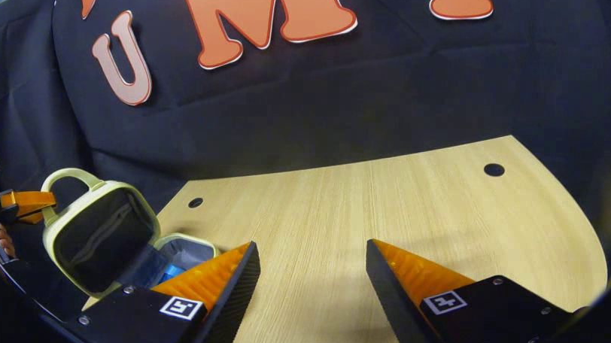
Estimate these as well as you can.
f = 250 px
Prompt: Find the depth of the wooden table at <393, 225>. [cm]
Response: Around 44.5 centimetres.

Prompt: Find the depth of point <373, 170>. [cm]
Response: Somewhere near 60.7 centimetres.

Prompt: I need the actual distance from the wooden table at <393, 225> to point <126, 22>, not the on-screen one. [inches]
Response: They're about 34.2 inches apart.

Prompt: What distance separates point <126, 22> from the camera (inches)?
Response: About 15.4 inches.

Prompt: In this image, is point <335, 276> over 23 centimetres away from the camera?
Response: yes

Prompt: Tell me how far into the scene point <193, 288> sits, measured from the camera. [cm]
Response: It's roughly 9.5 centimetres from the lens.

